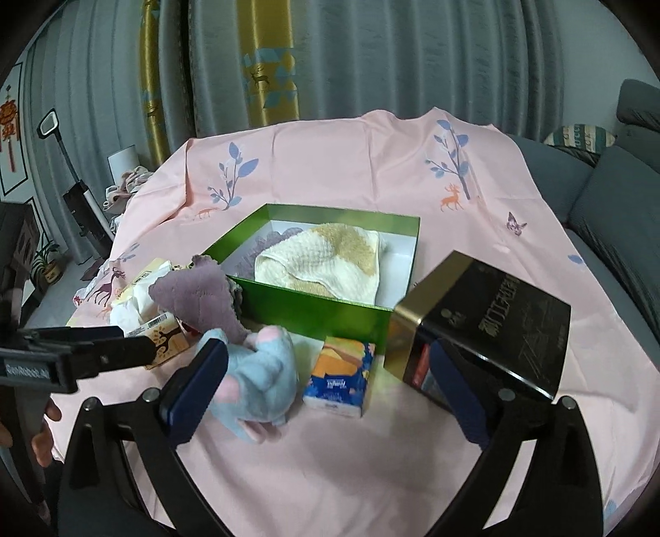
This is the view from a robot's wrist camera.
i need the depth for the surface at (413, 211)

51.0 cm.

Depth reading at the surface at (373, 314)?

21.5 cm.

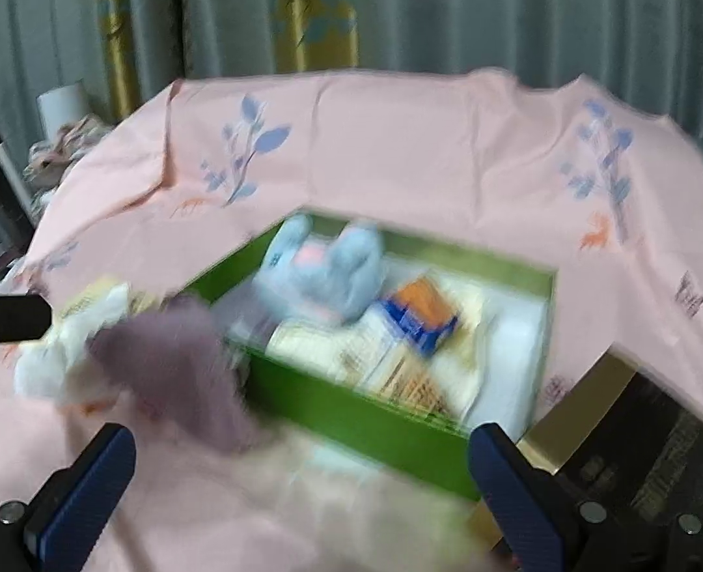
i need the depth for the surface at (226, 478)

23.2 cm.

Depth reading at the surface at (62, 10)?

81.8 cm.

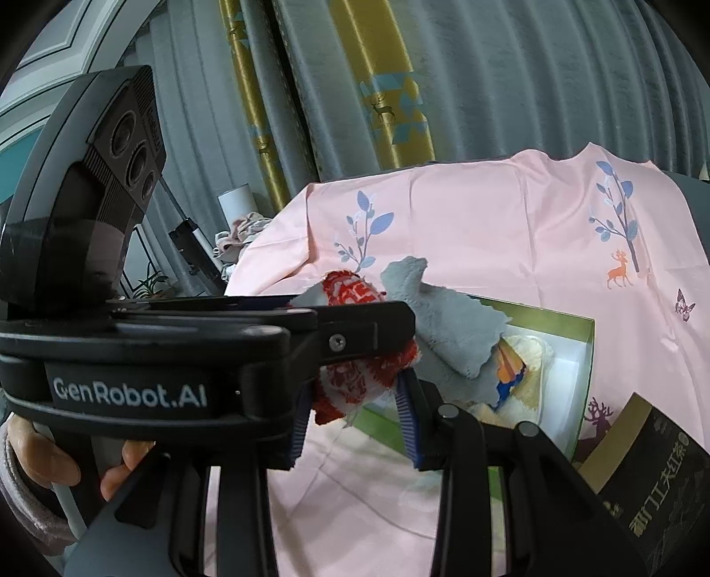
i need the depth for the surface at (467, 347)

21.4 cm.

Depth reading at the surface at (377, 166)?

100.6 cm.

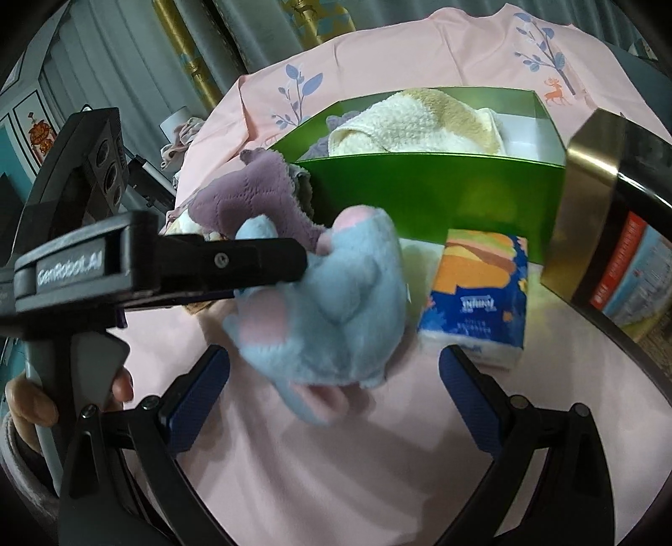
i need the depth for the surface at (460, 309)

10.6 cm.

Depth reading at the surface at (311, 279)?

10.0 cm.

